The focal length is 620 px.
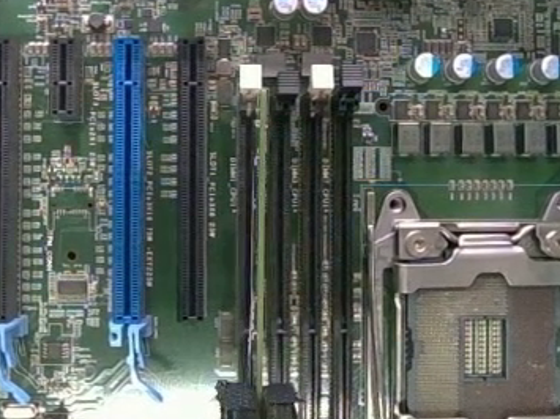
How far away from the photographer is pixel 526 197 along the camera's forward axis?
8.49 inches

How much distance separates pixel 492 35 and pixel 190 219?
4.70 inches

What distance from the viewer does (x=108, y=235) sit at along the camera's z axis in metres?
0.203

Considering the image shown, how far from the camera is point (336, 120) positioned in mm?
206

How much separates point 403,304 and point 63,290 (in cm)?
11.2

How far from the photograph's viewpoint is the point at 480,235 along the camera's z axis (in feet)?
0.689

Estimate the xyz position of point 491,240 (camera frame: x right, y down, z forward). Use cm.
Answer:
(6.9, 1.0, 21.0)

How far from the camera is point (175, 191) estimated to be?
20.4cm

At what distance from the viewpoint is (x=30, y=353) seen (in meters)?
0.202

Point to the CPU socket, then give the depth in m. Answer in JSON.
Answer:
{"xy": [489, 339], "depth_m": 0.213}

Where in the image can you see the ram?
[262, 229]

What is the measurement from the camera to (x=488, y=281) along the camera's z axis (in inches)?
8.34

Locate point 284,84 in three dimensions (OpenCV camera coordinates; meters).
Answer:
(0.001, -0.038, 0.188)

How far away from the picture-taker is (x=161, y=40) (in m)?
0.202

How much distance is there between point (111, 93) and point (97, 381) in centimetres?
9.6

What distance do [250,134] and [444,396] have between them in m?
0.107
